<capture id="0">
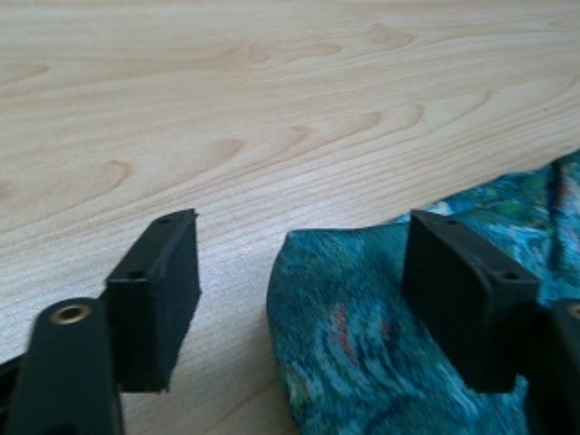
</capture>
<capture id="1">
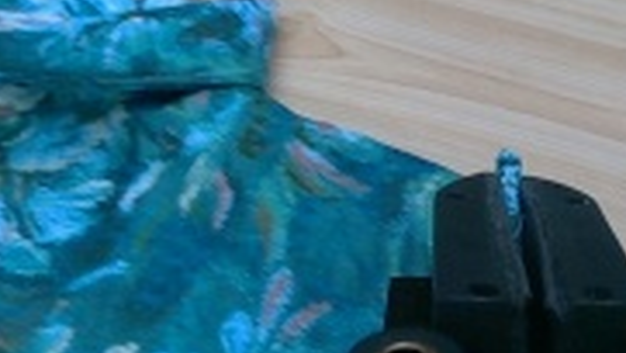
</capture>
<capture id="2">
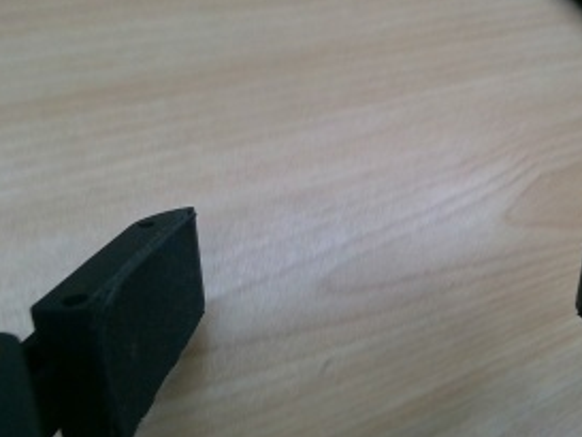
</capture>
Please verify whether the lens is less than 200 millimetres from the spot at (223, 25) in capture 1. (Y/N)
N.
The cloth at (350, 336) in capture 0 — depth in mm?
114 millimetres.
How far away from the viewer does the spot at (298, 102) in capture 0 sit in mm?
204 millimetres.
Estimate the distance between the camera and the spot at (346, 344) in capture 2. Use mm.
108 millimetres.
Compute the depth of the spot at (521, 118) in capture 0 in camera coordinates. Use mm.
259 millimetres.
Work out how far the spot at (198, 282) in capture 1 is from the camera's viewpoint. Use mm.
210 millimetres.
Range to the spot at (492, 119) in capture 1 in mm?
243 millimetres.
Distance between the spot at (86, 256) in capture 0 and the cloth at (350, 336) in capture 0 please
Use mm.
90 millimetres.
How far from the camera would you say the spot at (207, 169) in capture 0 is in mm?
163 millimetres.
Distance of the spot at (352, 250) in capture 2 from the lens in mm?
121 millimetres.
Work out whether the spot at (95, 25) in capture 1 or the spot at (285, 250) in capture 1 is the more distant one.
The spot at (95, 25) in capture 1.
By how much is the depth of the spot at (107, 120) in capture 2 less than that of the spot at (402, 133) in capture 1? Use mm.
106 millimetres.
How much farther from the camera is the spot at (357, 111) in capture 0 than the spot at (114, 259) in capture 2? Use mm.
140 millimetres.
